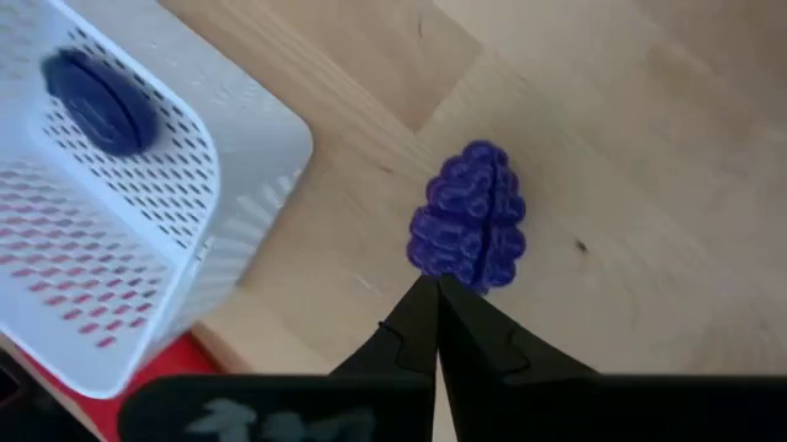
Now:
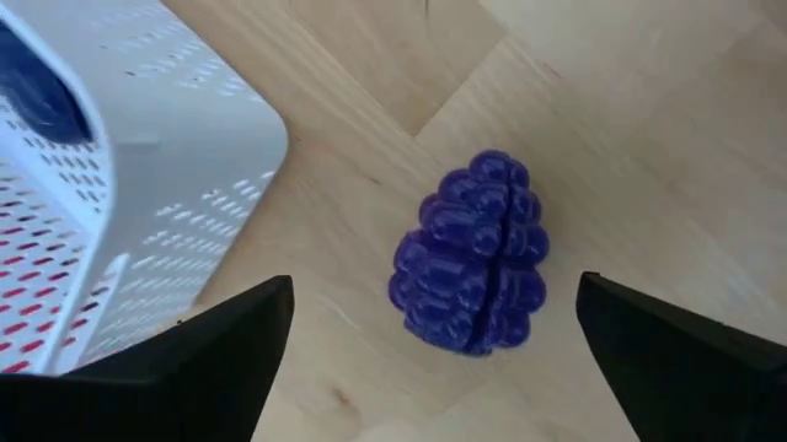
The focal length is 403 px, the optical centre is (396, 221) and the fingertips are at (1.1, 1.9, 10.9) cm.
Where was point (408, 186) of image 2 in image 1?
[414, 172]
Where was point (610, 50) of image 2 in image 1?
[564, 61]
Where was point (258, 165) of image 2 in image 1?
[292, 163]
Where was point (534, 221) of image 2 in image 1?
[513, 191]
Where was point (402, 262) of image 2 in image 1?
[417, 229]
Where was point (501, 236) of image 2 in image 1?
[490, 203]
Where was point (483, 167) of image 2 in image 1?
[473, 153]
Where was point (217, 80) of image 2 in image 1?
[259, 99]
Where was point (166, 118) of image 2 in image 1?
[241, 132]
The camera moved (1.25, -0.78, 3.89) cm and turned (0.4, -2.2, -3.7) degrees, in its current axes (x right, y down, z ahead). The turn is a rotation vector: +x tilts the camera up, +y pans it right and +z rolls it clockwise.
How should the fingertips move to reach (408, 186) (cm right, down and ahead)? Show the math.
In image 1: (414, 172)
Lens distortion: small
Corrected for the turn = (414, 172) rotated by (-0.4, 2.2, 3.7) degrees = (433, 176)
Shift in x = 433 - 408 = 25 px
Pixels from centre = 433 - 396 = 37 px
Depth = (focal length · move right - pixels from centre · move ahead) / shift = (403 · 1.25 - 37 · 3.89) / 25 = (503.75 - 143.93) / 25 = 359.82 / 25 = 14.4 cm
Right of the camera = (x - centre x) · depth / focal length = (408 - 396) · 14.4 / 403 = 0.4 cm
Down from the camera = (y - centre y) · depth / focal length = (186 - 221) · 14.4 / 403 = -1.3 cm
Offset = (right, down, depth) - fingertips = (0.4, -1.3, 14.4) - (1.1, 1.9, 10.9) = (-0.7, -3.2, 3.5) cm
If I closed now, would that point be between the fingertips? no
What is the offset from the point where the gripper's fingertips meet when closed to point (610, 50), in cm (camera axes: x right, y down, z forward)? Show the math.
In image 1: (564, 61)
Lens distortion: small
Corrected for the turn = (564, 61) rotated by (-0.4, 2.2, 3.7) degrees = (592, 73)
Shift in y = 73 - 50 = 23 px
Pixels from centre = 73 - 221 = -148 px
Depth = (focal length · move down - pixels from centre · move ahead) / shift = (403 · (-0.78) - (-148) · 3.89) / 23 = (-314.34 - (-575.72)) / 23 = 261.38 / 23 = 11.4 cm
Right of the camera = (x - centre x) · depth / focal length = (610 - 396) · 11.4 / 403 = 6.1 cm
Down from the camera = (y - centre y) · depth / focal length = (50 - 221) · 11.4 / 403 = -4.8 cm
Offset = (right, down, depth) - fingertips = (6.1, -4.8, 11.4) - (1.1, 1.9, 10.9) = (5.0, -6.7, 0.5) cm
If I closed now, would that point be between the fingertips? no
